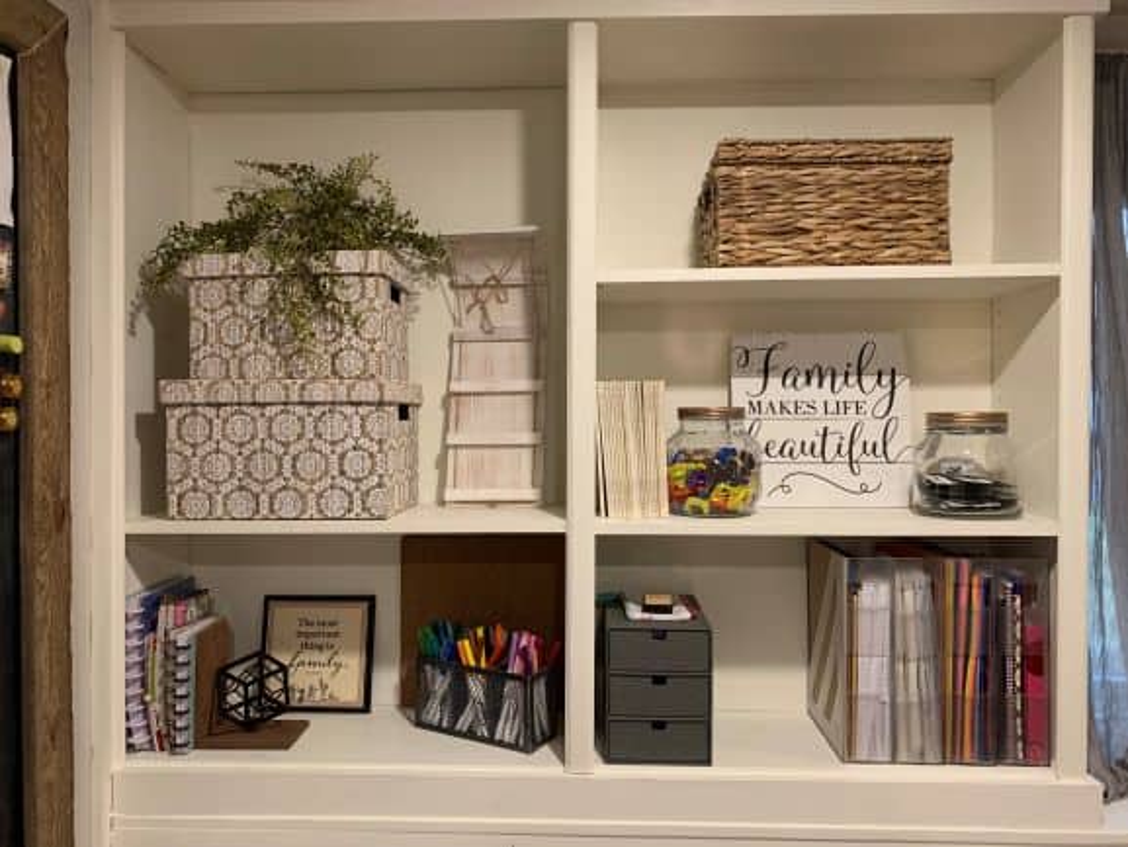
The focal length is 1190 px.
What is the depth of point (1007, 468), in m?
1.685
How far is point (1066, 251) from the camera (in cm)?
157.5
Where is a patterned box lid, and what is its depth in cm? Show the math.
Position in the image: (286, 392)
Opposite edges: (159, 392), (421, 392)
Apparent size = 421 − 159 = 262 px
Physical size ≈ 36.5 cm
Distance from the camera = focal length × physical size ÷ apparent size = 1190 × 36.5 ÷ 262 = 165.8 cm
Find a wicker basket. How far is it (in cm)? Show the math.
Position in the image: (825, 202)
Opposite edges: (698, 208), (947, 198)
Apparent size = √((947 − 698)² + (208 − 198)²) = 249 px
Physical size ≈ 34.4 cm
Distance from the camera = focal length × physical size ÷ apparent size = 1190 × 34.4 ÷ 249 = 164.4 cm
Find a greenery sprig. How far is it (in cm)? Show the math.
Position in the image: (302, 237)
Opposite edges: (145, 261), (438, 237)
Apparent size = √((438 − 145)² + (261 − 237)²) = 294 px
Physical size ≈ 42.0 cm
Distance from the camera = focal length × physical size ÷ apparent size = 1190 × 42.0 ÷ 294 = 170.0 cm
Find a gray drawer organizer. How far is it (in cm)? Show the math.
Position in the image: (653, 691)
Opposite edges: (646, 621), (663, 763)
Apparent size = √((663 − 646)² + (763 − 621)²) = 143 px
Physical size ≈ 19.8 cm
Distance from the camera = focal length × physical size ÷ apparent size = 1190 × 19.8 ÷ 143 = 164.8 cm
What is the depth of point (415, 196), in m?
1.876
